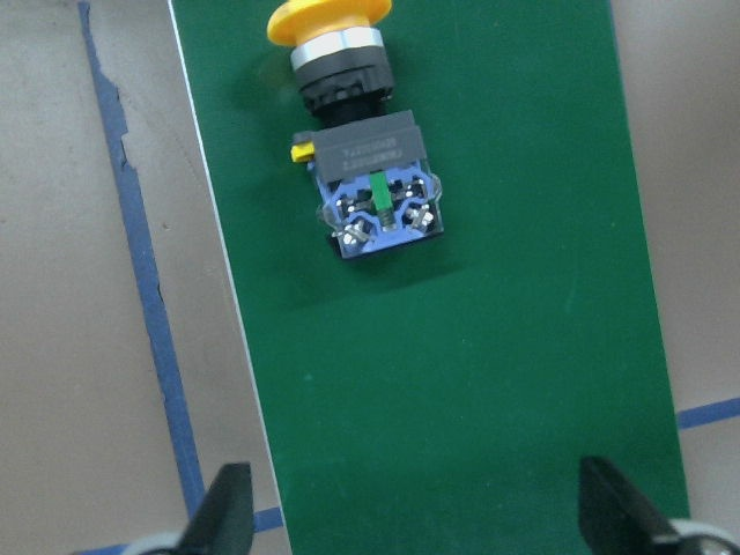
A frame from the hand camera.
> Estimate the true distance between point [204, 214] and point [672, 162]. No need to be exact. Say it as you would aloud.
nine inches
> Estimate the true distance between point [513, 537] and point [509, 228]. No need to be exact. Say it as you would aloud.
four inches
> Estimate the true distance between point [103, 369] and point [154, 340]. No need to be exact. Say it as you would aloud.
one inch
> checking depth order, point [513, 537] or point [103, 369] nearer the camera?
point [513, 537]
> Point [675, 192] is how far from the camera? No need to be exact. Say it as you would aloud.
eleven inches
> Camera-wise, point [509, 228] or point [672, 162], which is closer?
point [509, 228]
